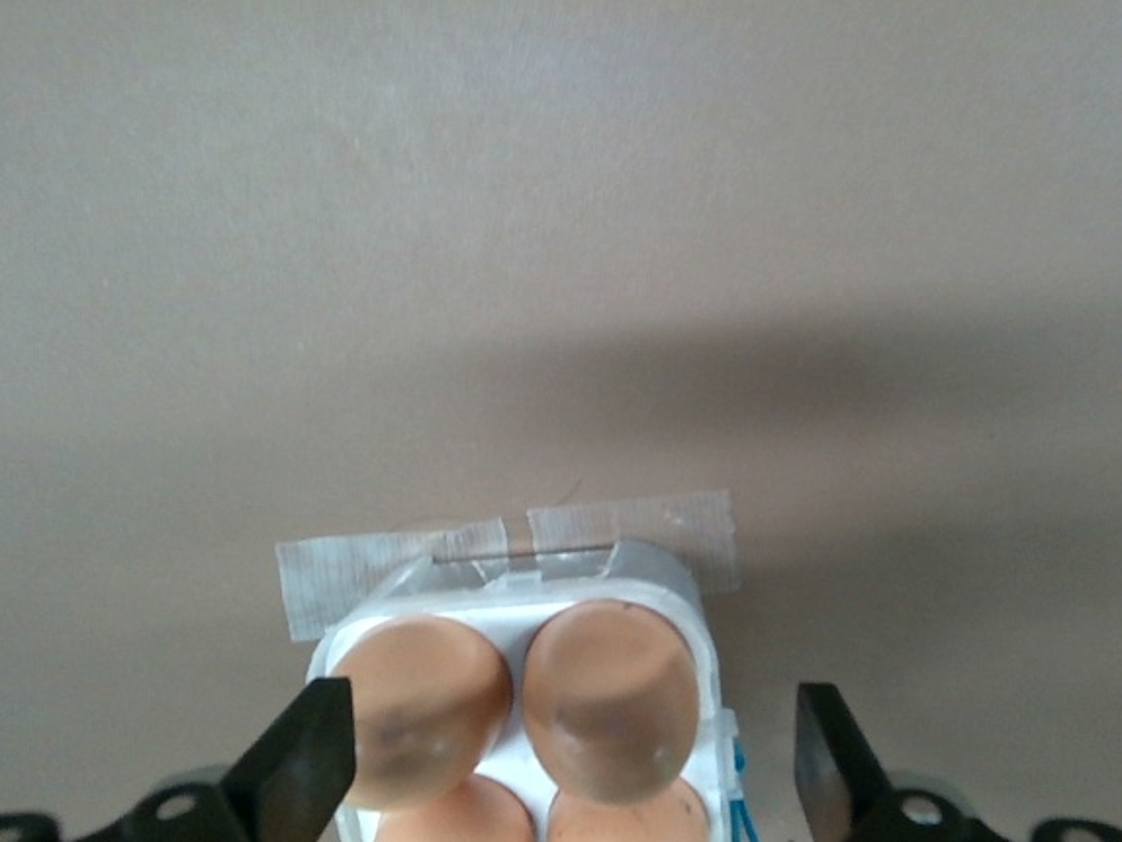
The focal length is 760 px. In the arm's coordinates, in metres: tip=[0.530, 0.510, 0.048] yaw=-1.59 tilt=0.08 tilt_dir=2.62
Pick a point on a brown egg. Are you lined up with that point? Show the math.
Brown egg: at (433, 690)
Spot straight below the gripper: (582, 694)
Error right in the picture ~ -0.036 m
Error up in the picture ~ -0.005 m
Picture right, in the arm's axes = (cos(yaw), sin(yaw)) = (cos(-1.59), sin(-1.59)) = (-0.019, -1.000)
Picture up, in the arm's axes = (-sin(yaw), cos(yaw)) = (1.000, -0.019)
Move = error right * picture right + error up * picture up = -0.036 * (-0.019, -1.000) + (-0.005) * (1.000, -0.019) = (-0.004, 0.036) m
Target = tip + move = (0.530, 0.510) + (-0.004, 0.036) = (0.526, 0.546) m
Length of the move = sqrt((-0.004)**2 + 0.036**2) = 0.036 m
Lined up (within 0.02 m)? 0.036 >= 0.02, so no
